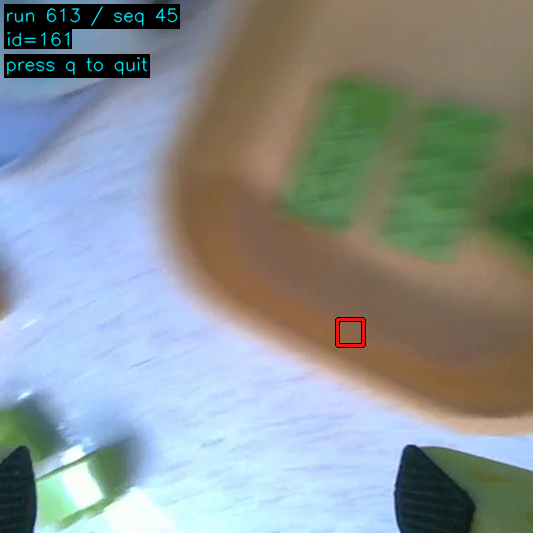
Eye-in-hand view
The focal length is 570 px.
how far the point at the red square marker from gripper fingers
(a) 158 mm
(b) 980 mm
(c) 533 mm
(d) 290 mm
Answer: a
